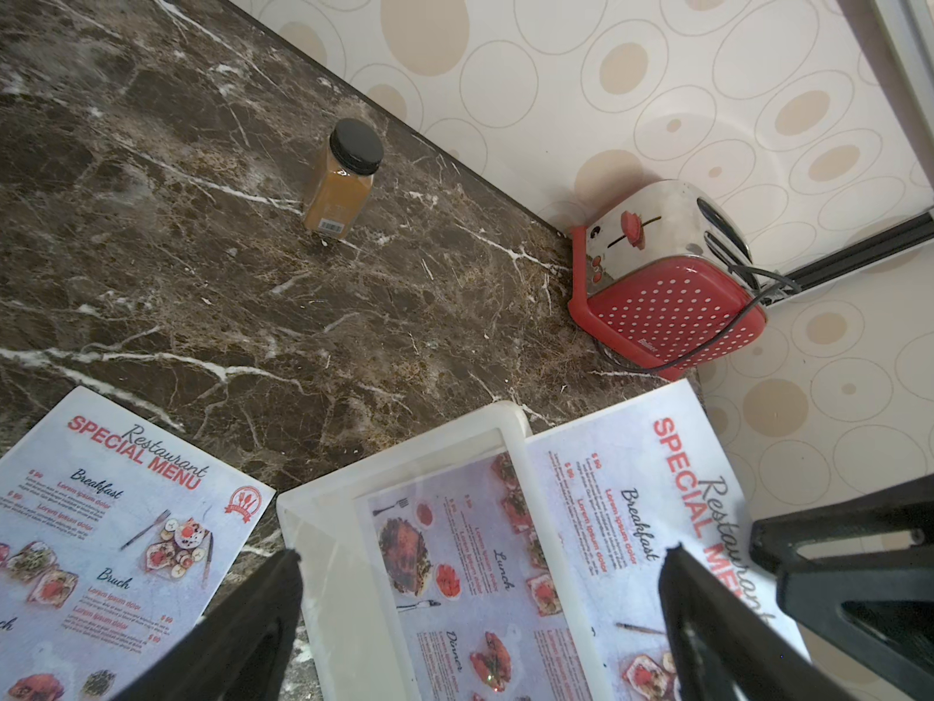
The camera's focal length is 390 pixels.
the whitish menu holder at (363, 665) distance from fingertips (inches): 8.4
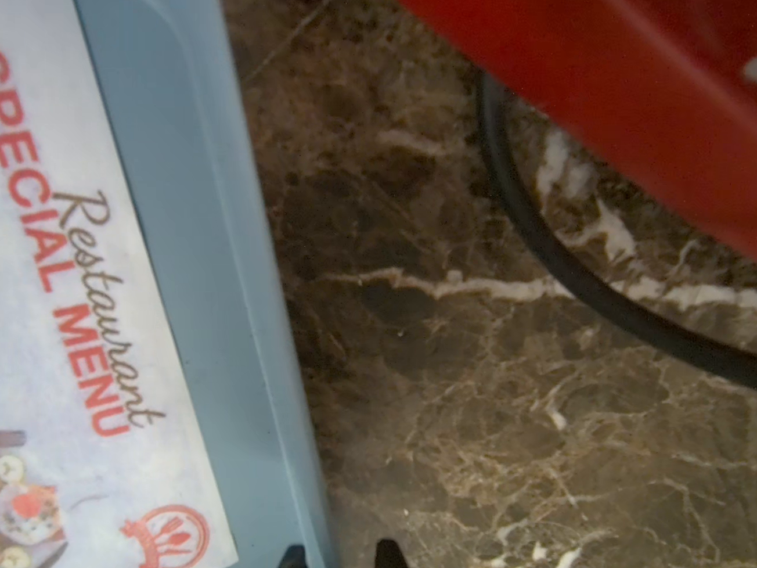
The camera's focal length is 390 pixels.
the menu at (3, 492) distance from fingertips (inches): 3.5
